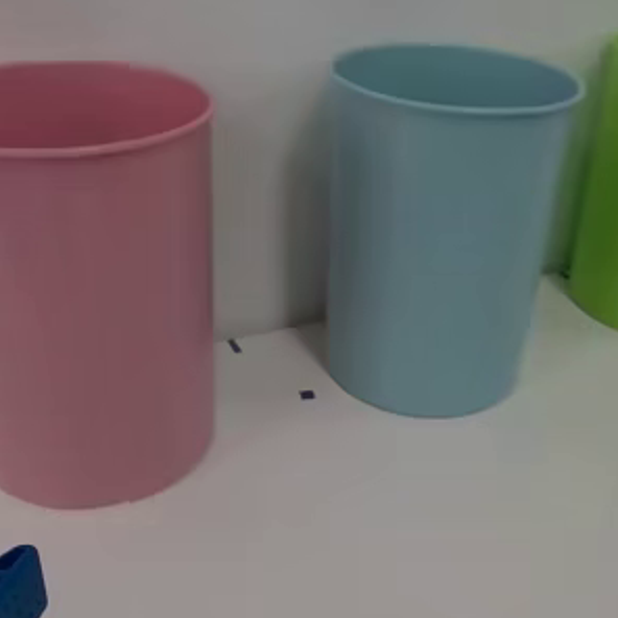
A ruler laid along the light blue bin located at (445, 234) would read about 10.5 inches.
The distance between the camera and the light blue bin located at (445, 234) comes out to 20.0 inches.
The width of the light blue bin located at (445, 234) is 5.8 inches.
The pink bin located at (61, 289) lies at roughly 16.1 inches from the camera.
